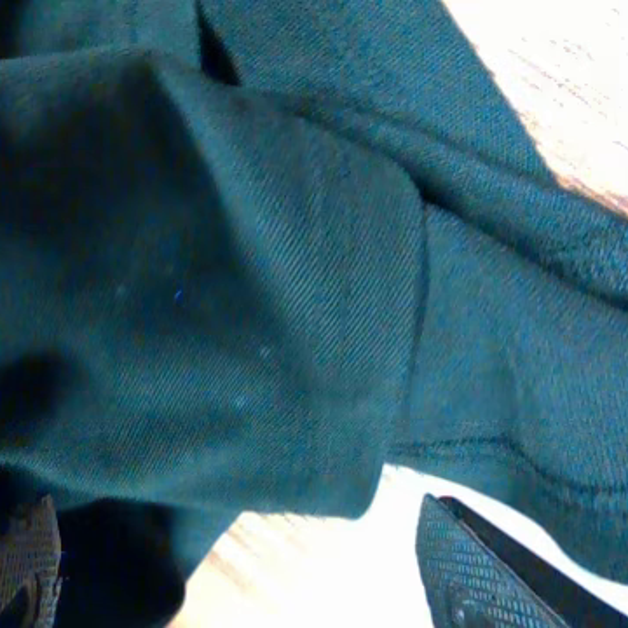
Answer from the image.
**My camera shows the dark garment at 173,267; should I move up or down in this frame to point straight at it? Reply in plain English.**
Direction: up.

**What left-right shift would put the TCP in line with the dark garment at 173,267? Reply in plain English.**
0.016 meters left or so.

